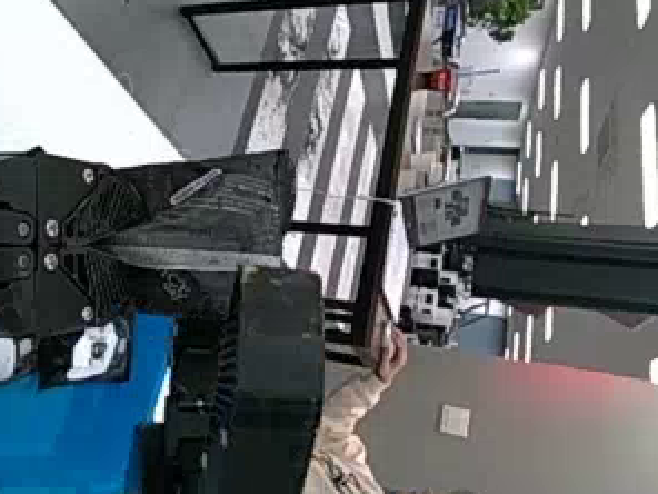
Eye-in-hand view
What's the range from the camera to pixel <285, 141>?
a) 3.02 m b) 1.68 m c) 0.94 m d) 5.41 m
a)
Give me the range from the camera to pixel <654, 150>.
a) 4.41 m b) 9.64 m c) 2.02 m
a)
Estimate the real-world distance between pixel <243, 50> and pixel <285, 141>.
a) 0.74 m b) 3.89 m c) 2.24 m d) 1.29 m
a)
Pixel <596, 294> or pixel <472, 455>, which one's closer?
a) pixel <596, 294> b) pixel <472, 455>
a)
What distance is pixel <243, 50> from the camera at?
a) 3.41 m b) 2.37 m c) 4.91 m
b)
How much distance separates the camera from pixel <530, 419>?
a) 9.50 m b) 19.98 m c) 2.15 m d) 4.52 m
c)
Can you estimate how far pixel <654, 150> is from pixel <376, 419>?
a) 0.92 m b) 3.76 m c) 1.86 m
b)
